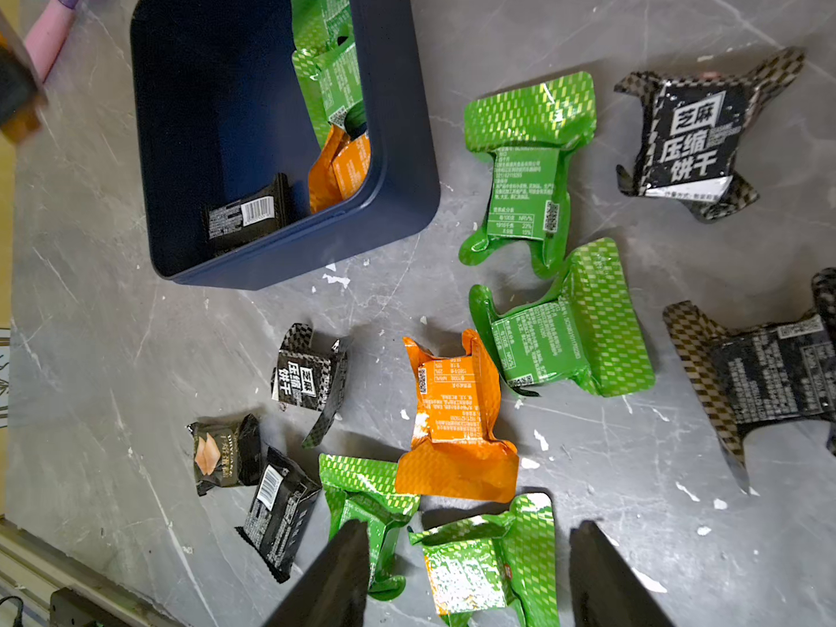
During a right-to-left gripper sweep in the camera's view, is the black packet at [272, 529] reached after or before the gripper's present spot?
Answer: after
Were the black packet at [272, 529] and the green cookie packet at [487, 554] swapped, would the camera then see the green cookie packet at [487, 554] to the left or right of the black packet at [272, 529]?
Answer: left
